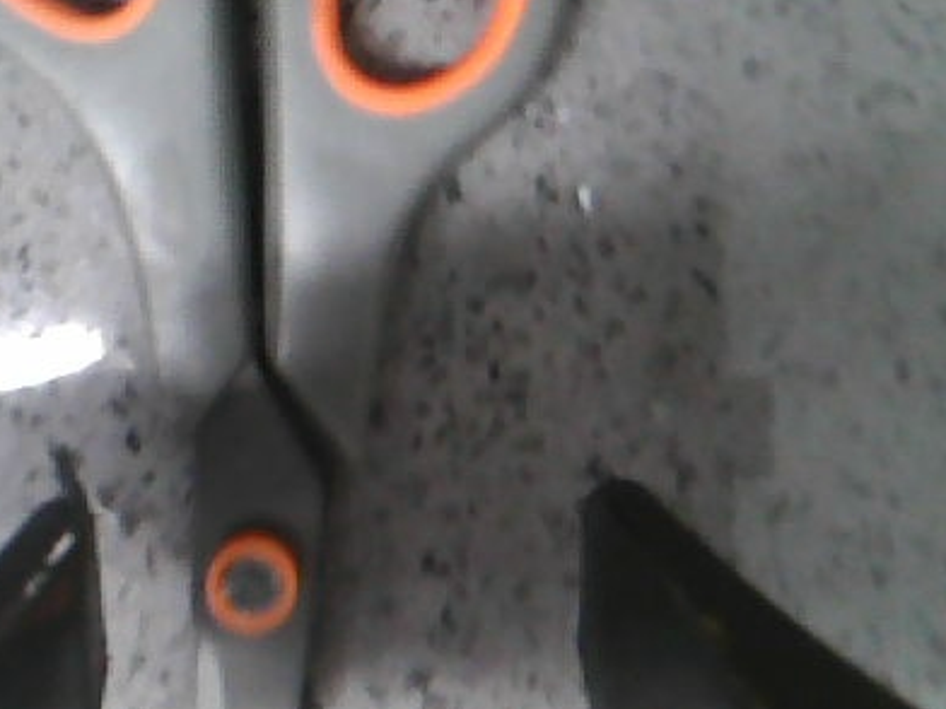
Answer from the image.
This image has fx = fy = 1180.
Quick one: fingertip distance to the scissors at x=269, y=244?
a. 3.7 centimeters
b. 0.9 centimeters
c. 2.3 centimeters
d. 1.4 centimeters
a
